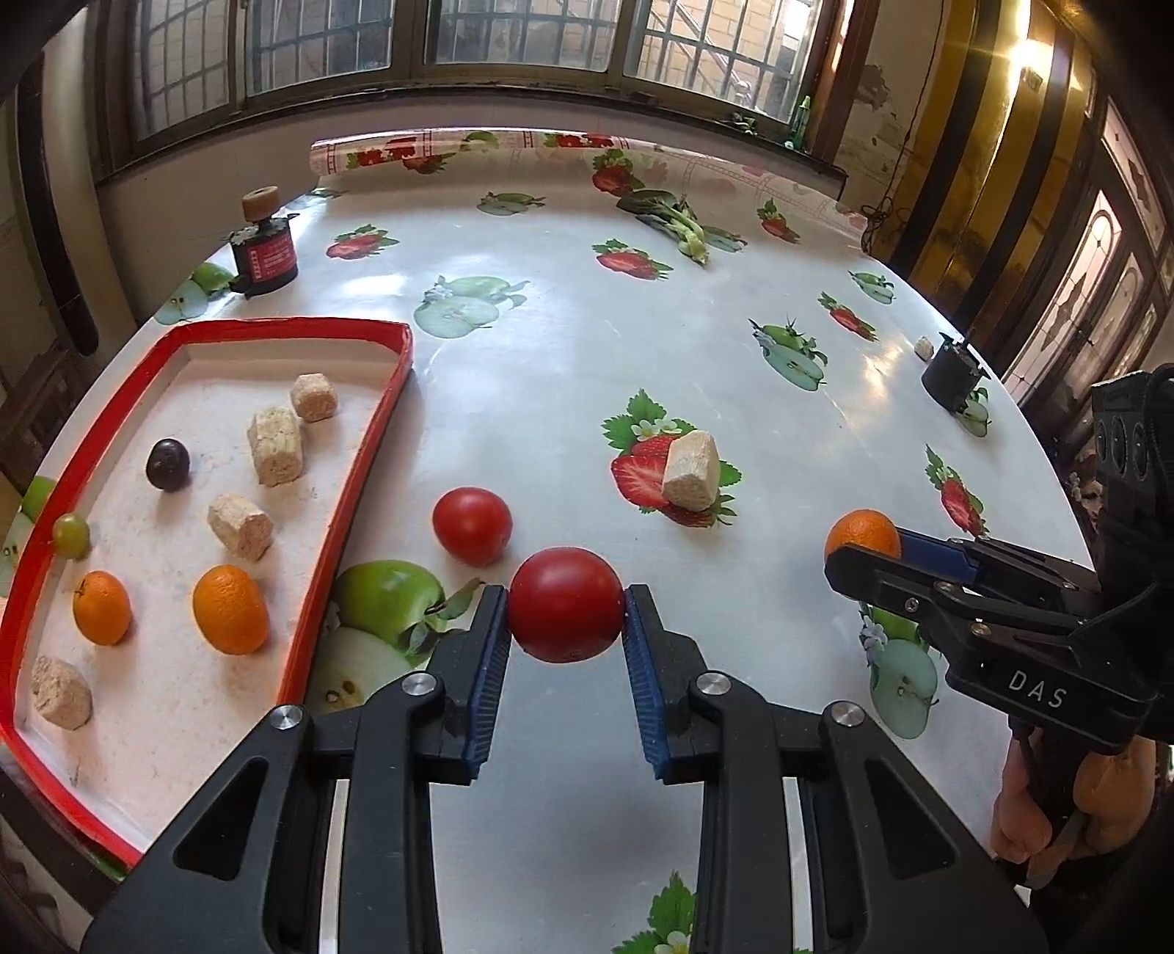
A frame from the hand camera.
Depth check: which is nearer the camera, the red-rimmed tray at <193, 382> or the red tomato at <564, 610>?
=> red tomato
